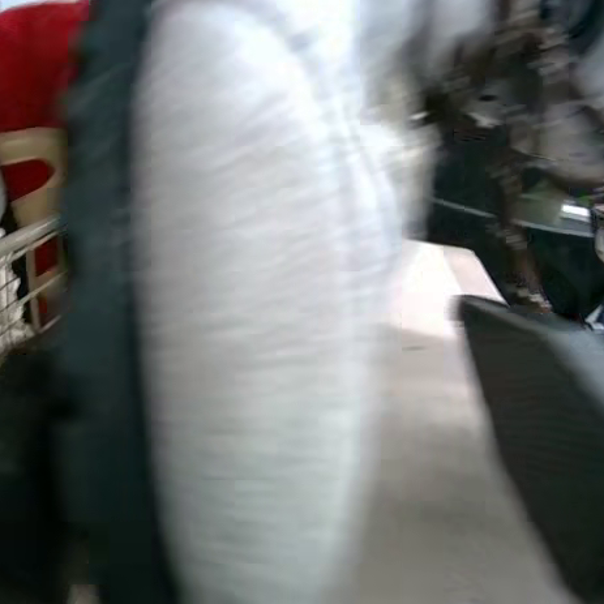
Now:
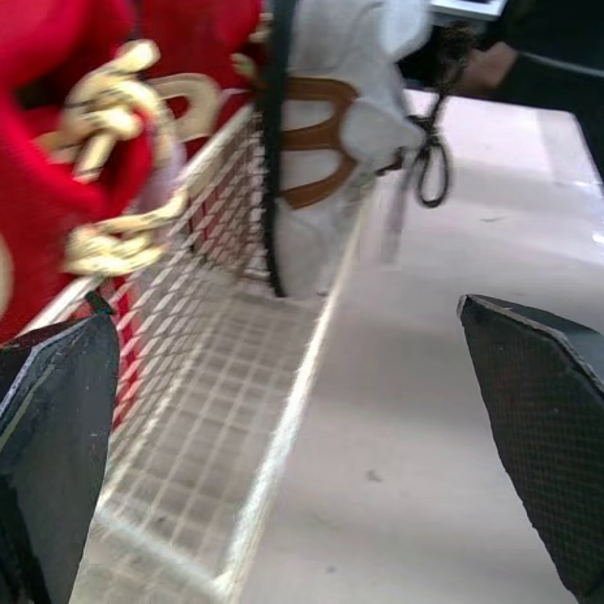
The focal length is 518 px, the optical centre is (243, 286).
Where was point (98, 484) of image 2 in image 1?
on the gripper
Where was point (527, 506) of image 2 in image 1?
on the gripper
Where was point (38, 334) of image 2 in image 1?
on the gripper
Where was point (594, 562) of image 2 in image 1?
on the gripper
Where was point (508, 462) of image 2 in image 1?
on the gripper
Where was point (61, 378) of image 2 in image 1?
on the gripper
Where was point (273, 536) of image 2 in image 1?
out of view
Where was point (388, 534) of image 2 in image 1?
out of view
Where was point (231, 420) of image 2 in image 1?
out of view
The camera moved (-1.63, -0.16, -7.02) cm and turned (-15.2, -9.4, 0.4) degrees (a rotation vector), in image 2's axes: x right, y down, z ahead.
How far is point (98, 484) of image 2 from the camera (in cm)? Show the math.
Same point in image 1: it moves with the camera, so can't triangulate
Depth ≈ 8.6 cm
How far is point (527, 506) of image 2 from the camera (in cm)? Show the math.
Same point in image 1: it moves with the camera, so can't triangulate
Depth ≈ 7.8 cm
